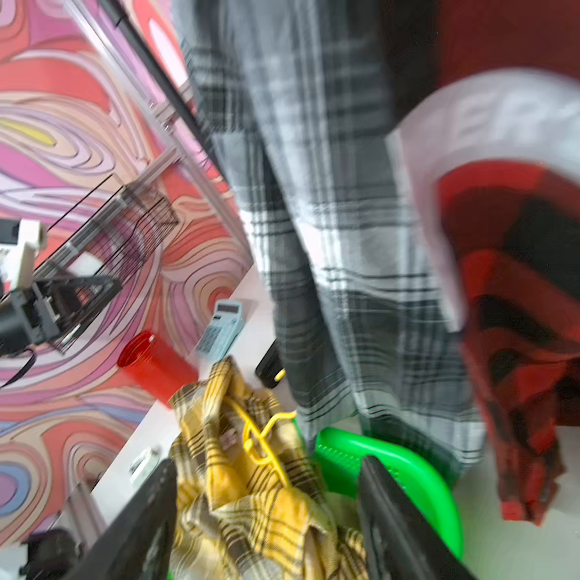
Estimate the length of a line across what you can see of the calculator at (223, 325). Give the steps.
True span ≈ 15.1 cm
Opposite edges: (209, 359), (235, 301)
Span in pixels = √((235 − 209)² + (359 − 301)²) = 64 px
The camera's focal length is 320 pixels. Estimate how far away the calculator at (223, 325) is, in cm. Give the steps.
Distance = focal length × true span ÷ span in pixels = 320 × 15.1 ÷ 64 = 75.5 cm
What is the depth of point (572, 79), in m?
0.083
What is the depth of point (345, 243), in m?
0.193
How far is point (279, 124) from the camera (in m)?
0.167
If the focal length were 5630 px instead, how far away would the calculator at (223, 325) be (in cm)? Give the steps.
Distance = focal length × true span ÷ span in pixels = 5630 × 15.1 ÷ 64 = 1328.3 cm
